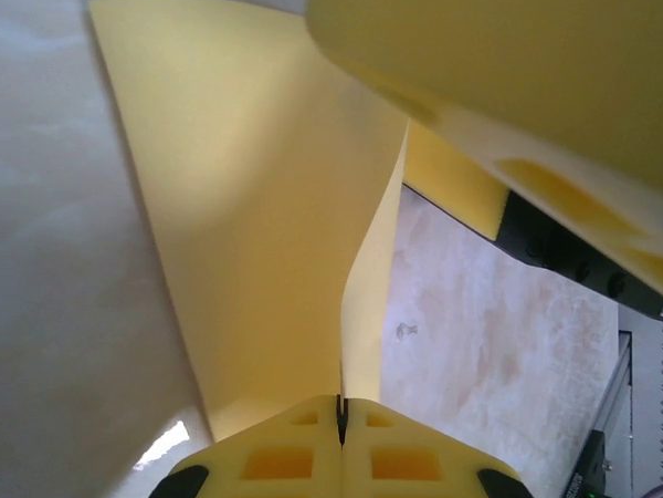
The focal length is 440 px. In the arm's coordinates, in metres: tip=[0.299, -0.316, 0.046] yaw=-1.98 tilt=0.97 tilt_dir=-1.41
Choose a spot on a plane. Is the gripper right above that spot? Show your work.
Plane: pixel (270, 248)
Where the gripper would land: (254, 394)
Error right in the image ≈ 0.004 m
Error up in the image ≈ 0.039 m
Image right, in the arm's axes = (cos(yaw), sin(yaw)) = (cos(-1.98), sin(-1.98)) = (-0.398, -0.917)
Image up, in the arm's axes = (-sin(yaw), cos(yaw)) = (0.917, -0.398)
Move = error right * image right + error up * image up = 0.004 * (-0.398, -0.917) + 0.039 * (0.917, -0.398) = (0.034, -0.019) m
Target = tip + move = (0.299, -0.316) + (0.034, -0.019) = (0.333, -0.335) m
Distance to move = sqrt(0.034^2 + (-0.019)^2) = 0.039 m
Lined up (within 0.02 m)? 0.039 >= 0.02, so no
